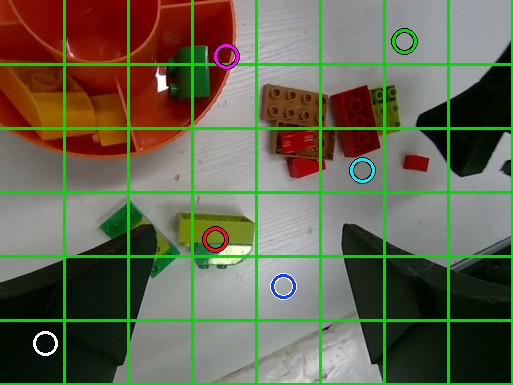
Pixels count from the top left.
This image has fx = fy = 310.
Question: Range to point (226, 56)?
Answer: Roughly 18.9 centimetres from the viewpoint.

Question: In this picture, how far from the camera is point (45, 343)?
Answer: I'd estimate 7.4 centimetres.

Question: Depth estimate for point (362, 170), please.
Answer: Its depth is about 33.8 centimetres.

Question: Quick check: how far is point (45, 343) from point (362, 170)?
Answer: It comes to 31.6 centimetres.

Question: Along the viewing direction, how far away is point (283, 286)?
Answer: Its depth is about 32.6 centimetres.

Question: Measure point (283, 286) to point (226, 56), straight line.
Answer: Estimated: 22.9 centimetres.

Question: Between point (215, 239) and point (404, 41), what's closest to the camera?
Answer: It's point (215, 239).

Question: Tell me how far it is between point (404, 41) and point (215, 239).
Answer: Around 28.9 centimetres, point to point.

